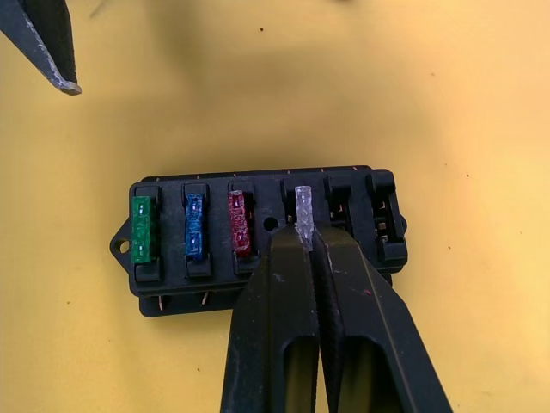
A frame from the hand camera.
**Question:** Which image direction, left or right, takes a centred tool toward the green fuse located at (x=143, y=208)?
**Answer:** left

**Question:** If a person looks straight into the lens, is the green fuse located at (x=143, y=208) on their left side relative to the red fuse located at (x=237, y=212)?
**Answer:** no

